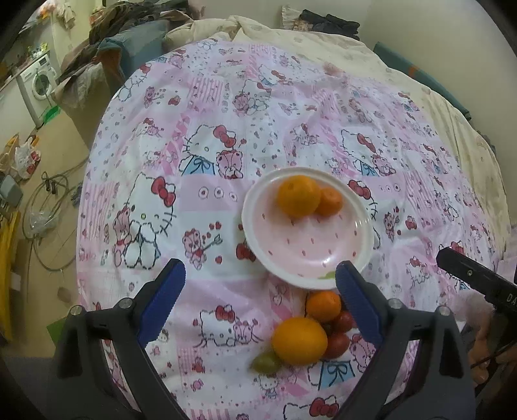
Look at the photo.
which is deeper the green fruit at (266, 363) or the large orange at (299, 196)
=> The large orange
Distance from the pink plate at (302, 251) to the large orange at (299, 196) in cm?
=> 7.7 cm
camera to the smaller tangerine at (331, 203) distance pls
Report lengths in cm.
=> 28.5 cm
Looking at the large orange at (299, 196), how wide is it in cm?
=> 6.2 cm
